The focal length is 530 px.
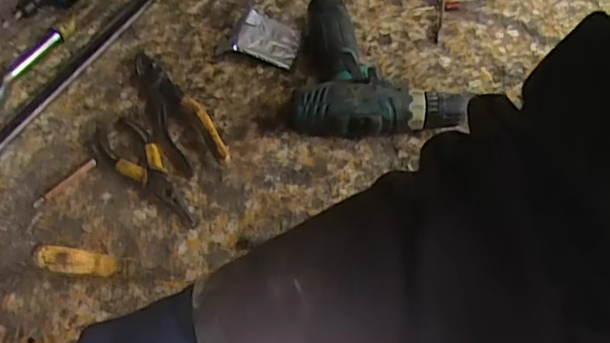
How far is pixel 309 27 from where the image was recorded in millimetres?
672

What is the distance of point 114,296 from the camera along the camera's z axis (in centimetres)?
48.8

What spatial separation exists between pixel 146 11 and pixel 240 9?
12.8 centimetres

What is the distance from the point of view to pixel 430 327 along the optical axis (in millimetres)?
178

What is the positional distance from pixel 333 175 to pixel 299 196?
0.047m

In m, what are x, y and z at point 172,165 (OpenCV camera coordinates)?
(-0.143, -0.006, 0.574)

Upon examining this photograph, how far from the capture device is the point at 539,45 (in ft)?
2.313

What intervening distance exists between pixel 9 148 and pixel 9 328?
21.0 cm

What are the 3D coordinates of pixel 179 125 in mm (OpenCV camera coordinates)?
(-143, -52, 606)

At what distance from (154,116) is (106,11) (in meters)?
0.208

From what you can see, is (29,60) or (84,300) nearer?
(84,300)

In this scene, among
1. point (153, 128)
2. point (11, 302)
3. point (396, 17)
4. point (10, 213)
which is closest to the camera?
point (11, 302)

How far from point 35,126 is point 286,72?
0.296 metres

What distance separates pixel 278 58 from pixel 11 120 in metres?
0.318

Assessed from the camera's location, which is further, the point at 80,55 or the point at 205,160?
the point at 80,55

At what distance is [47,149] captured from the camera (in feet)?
1.926

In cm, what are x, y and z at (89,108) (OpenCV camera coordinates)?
(-25.3, -7.5, 62.7)

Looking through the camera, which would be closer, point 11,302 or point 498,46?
point 11,302

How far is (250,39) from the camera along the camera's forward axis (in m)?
0.681

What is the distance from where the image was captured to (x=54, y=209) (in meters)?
0.540

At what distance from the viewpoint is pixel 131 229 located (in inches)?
20.85

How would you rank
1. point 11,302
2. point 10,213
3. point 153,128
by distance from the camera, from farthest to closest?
point 153,128
point 10,213
point 11,302

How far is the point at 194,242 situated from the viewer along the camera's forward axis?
1.709 feet
